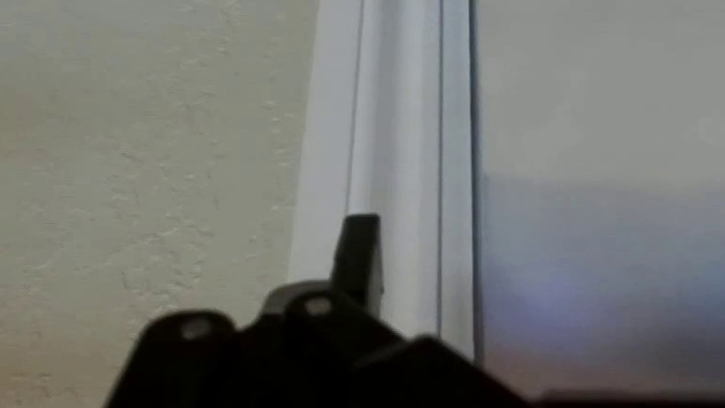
Judging by eye, the spot at pixel [22, 336] is 27.9 centimeters from the camera.
The range from the camera to the spot at pixel [118, 342] is 26.6 centimeters.
The direct distance between the spot at pixel [237, 208] and the spot at pixel [22, 336] works out to 9.2 centimeters.
